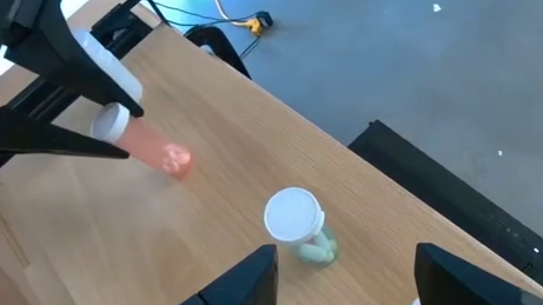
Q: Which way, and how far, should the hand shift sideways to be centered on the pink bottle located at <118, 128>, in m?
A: Best guess: 0.143 metres to the left.
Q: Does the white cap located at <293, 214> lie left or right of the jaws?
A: From what I can see, left.
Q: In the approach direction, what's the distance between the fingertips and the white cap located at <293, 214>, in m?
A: About 0.065 metres along the axis.
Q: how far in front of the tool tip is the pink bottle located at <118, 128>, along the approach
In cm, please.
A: Approx. 15.5 centimetres.
